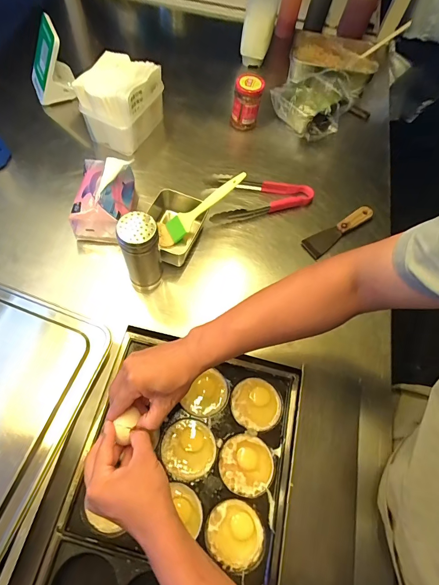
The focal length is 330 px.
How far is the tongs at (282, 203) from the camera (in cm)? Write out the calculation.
Edge pixels: (215, 186), (313, 189)
Physical span across the line of sight ≈ 20.7 cm
Apparent span = √((313 − 215)² + (189 − 186)²) = 98 px
Depth = focal length × physical span ÷ apparent span = 330 × 20.7 ÷ 98 = 69.7 cm
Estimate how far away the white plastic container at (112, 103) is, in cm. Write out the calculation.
Edge pixels: (120, 52), (120, 153)
Physical span across the line of sight ≈ 22.5 cm
Apparent span = 153 − 52 = 101 px
Depth = focal length × physical span ÷ apparent span = 330 × 22.5 ÷ 101 = 73.5 cm
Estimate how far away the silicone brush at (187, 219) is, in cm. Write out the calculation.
Edge pixels: (158, 231), (246, 175)
Physical span across the line of sight ≈ 20.3 cm
Apparent span = √((246 − 158)² + (231 − 175)²) = 104 px
Depth = focal length × physical span ÷ apparent span = 330 × 20.3 ÷ 104 = 64.4 cm
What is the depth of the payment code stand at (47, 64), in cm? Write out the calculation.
Edge pixels: (43, 13), (74, 99)
Physical span across the line of sight ≈ 21.6 cm
Apparent span = √((74 − 43)² + (99 − 13)²) = 91 px
Depth = focal length × physical span ÷ apparent span = 330 × 21.6 ÷ 91 = 78.3 cm
